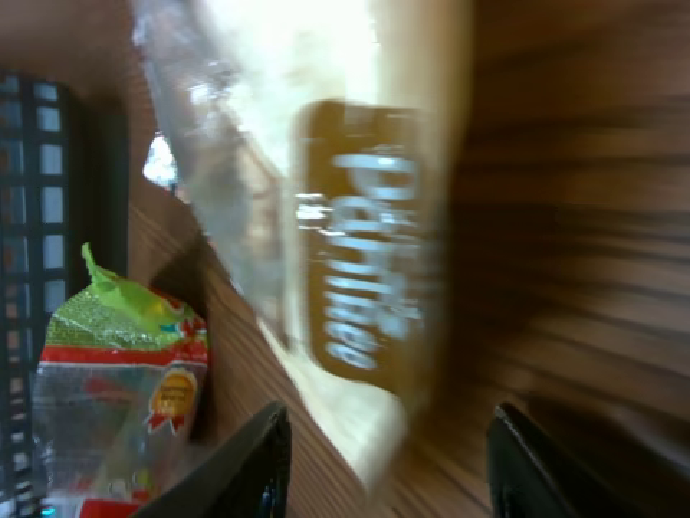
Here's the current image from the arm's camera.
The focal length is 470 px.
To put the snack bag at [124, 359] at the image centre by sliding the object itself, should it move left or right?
right
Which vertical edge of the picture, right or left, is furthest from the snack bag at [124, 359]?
right
